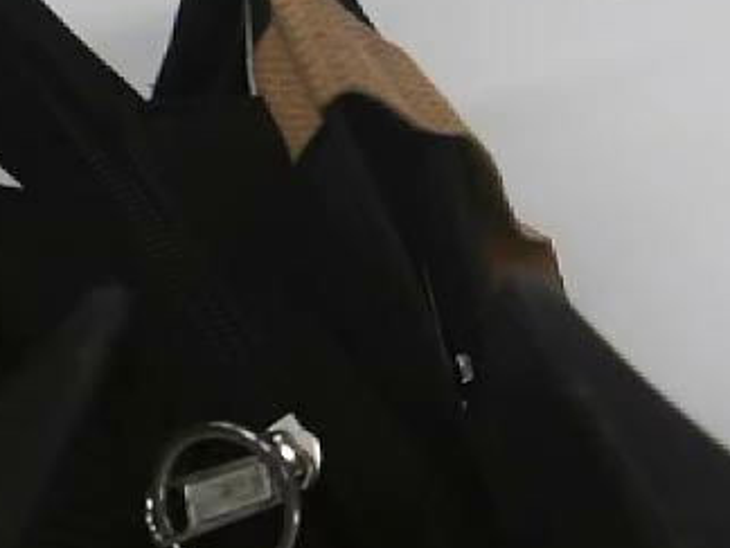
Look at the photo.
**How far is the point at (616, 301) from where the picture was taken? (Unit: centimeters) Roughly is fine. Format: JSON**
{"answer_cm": 35}

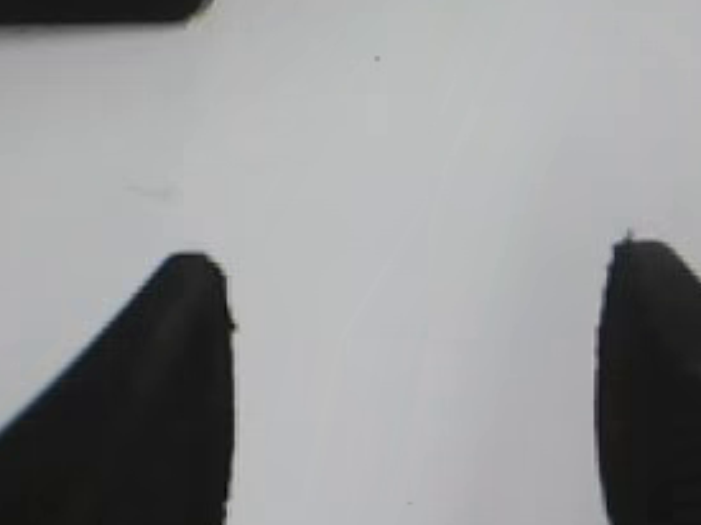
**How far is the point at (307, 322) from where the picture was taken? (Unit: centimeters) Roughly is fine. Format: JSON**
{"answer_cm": 35}

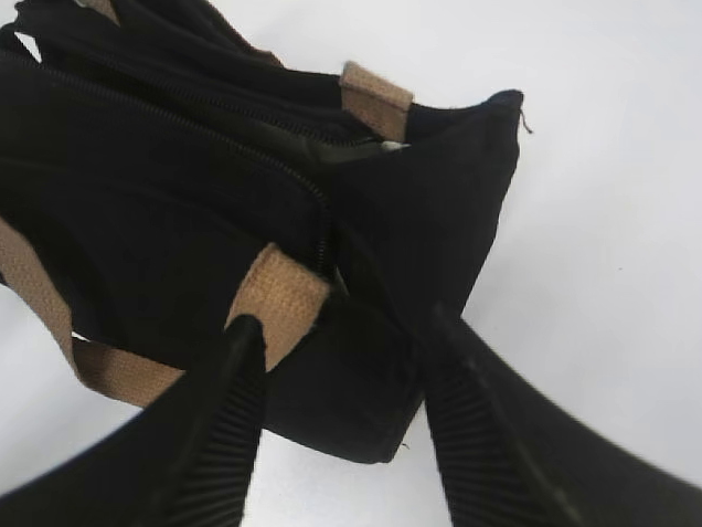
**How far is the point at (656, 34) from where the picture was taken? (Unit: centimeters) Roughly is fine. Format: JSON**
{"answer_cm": 37}

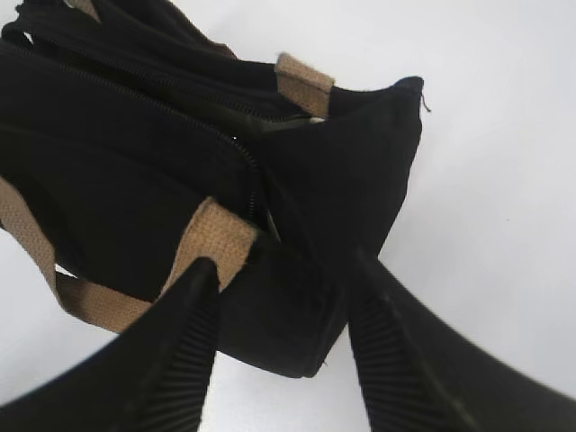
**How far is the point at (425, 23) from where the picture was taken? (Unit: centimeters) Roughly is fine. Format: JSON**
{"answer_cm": 39}

